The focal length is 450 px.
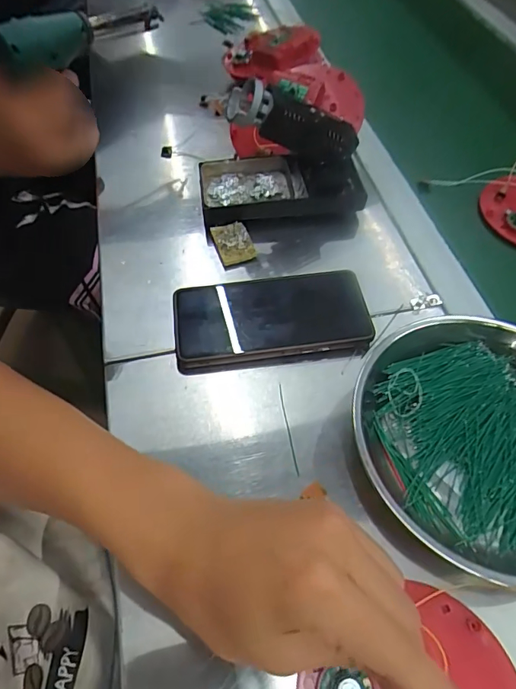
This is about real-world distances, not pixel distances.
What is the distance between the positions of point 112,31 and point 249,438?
44.3cm

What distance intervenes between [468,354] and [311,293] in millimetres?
136

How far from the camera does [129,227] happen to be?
686mm

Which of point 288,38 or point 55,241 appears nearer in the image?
point 288,38

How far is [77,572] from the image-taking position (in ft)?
1.23

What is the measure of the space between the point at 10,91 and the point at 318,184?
30.5 cm

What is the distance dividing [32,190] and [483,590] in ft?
2.41

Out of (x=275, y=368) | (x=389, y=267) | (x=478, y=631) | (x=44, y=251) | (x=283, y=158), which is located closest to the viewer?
(x=478, y=631)

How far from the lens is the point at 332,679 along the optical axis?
0.806 ft

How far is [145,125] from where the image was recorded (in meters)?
0.80

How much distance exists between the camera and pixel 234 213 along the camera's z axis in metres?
0.46

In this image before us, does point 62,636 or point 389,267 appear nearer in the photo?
point 62,636

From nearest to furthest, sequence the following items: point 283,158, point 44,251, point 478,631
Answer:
1. point 478,631
2. point 283,158
3. point 44,251

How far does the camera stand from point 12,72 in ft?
1.36

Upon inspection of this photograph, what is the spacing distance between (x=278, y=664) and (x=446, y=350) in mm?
255

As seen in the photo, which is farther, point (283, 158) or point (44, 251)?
point (44, 251)

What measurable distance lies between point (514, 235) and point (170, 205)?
440mm

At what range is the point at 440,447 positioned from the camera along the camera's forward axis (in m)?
0.33

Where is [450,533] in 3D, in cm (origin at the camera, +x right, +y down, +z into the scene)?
(12.8, 12.6, 30.3)

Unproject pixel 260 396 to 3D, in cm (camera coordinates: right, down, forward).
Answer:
(0.2, 4.1, 36.0)

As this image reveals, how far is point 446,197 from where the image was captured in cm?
53.1

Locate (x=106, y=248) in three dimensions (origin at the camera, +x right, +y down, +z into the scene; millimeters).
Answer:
(-240, -152, 719)

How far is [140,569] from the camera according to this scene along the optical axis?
0.23m
